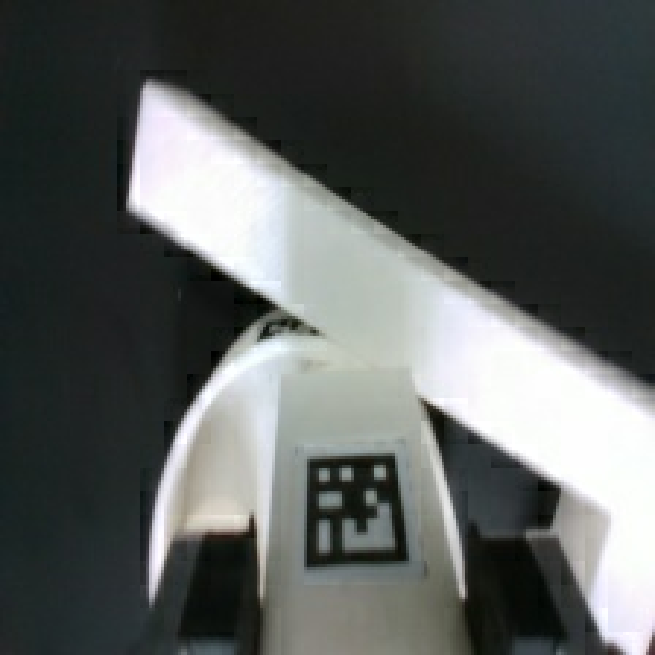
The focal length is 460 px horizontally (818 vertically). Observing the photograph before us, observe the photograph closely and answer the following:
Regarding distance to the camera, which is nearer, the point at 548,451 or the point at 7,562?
the point at 548,451

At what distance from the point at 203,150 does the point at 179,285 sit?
46mm

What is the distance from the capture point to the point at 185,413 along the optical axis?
0.17 m

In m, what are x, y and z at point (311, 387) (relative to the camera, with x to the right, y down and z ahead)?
(-0.004, 0.008, 0.099)

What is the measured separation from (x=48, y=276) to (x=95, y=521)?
0.06m

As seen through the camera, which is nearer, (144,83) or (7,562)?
(144,83)

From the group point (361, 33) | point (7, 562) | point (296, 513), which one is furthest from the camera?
point (7, 562)

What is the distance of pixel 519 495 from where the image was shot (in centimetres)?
16.5

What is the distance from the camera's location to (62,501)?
184 mm

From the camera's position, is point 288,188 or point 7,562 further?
point 7,562

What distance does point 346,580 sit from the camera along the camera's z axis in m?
0.07

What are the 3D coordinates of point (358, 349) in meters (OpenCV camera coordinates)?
(0.008, 0.004, 0.135)

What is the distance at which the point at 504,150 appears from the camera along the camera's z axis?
0.15 meters

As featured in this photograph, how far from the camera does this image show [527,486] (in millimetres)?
164

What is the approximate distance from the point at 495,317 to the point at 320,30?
7.7 centimetres

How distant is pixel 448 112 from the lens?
0.499ft

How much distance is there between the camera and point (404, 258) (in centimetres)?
13.1

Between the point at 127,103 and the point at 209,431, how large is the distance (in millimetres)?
71

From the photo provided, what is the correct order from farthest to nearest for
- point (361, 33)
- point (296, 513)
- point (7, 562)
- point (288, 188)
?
point (7, 562) → point (361, 33) → point (288, 188) → point (296, 513)

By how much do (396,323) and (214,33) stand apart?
0.274ft

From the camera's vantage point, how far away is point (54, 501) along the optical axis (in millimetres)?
185

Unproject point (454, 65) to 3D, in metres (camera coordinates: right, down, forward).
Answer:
(0.040, -0.047, 0.150)

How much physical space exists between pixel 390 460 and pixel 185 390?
0.11m
